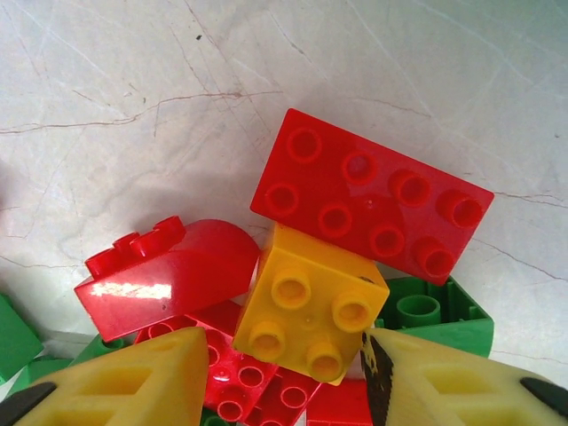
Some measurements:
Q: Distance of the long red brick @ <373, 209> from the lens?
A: About 10.0 cm
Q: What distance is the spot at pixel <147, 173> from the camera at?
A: About 12.1 cm
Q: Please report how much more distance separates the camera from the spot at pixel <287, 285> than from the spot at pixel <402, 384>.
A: About 2.7 cm
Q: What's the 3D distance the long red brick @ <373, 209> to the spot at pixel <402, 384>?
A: About 4.9 cm
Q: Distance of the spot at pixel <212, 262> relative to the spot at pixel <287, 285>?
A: About 2.2 cm
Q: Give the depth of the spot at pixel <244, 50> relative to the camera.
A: About 10.9 cm
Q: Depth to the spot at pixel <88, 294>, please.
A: About 9.9 cm
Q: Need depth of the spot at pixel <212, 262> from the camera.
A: About 9.7 cm
